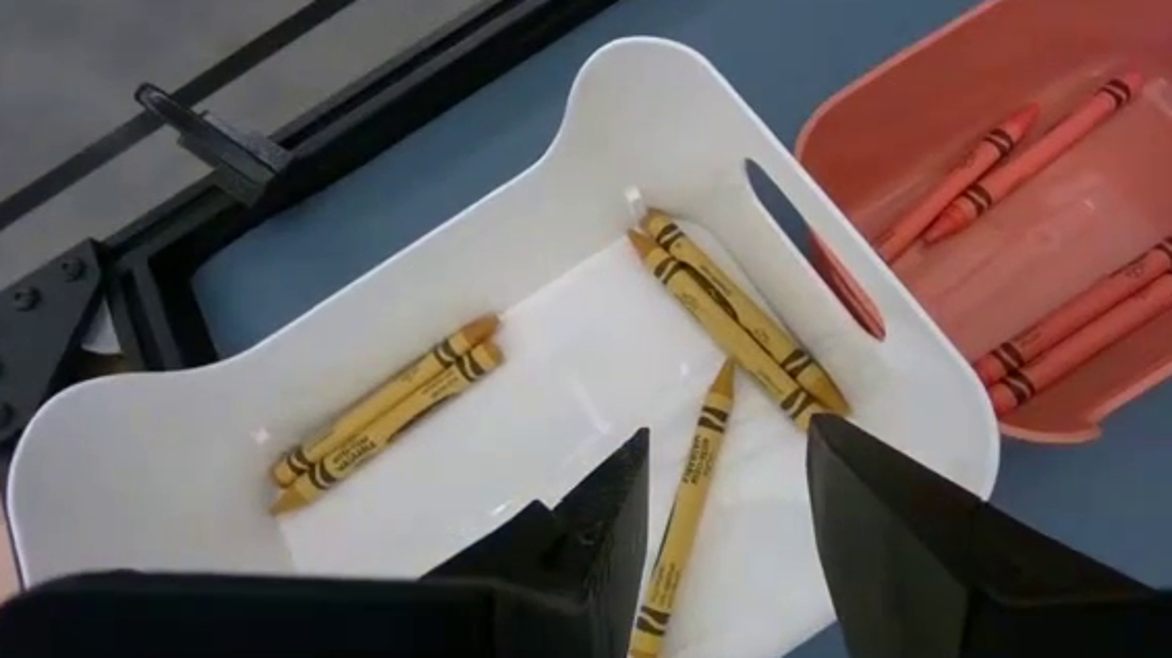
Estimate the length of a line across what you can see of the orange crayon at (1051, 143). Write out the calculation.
Real span: about 9.3 cm
Opposite edges: (924, 240), (1141, 76)
Span in the image = sqrt((1141 - 924)^2 + (240 - 76)^2) = 272 px
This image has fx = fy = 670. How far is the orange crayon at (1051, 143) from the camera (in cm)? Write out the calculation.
Distance = focal length * real span / span in the image = 670 * 9.3 / 272 = 22.9 cm
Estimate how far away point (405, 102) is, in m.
0.261
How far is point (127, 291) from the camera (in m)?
0.252
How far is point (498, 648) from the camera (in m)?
0.037
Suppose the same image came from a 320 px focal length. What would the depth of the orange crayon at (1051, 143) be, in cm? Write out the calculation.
Distance = focal length * real span / span in the image = 320 * 9.3 / 272 = 10.9 cm
